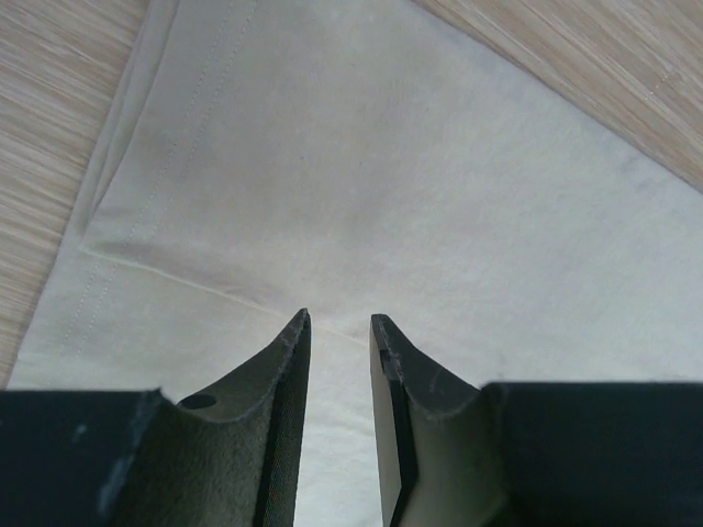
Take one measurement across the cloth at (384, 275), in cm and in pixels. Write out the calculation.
True size ≈ 21.3 cm
Endpoints: (303, 446), (492, 52)
Size in pixels = √((492 − 303)² + (446 − 52)²) = 437 px
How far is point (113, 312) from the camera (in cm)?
19.0
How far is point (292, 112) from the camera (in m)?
0.168
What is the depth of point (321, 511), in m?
0.263
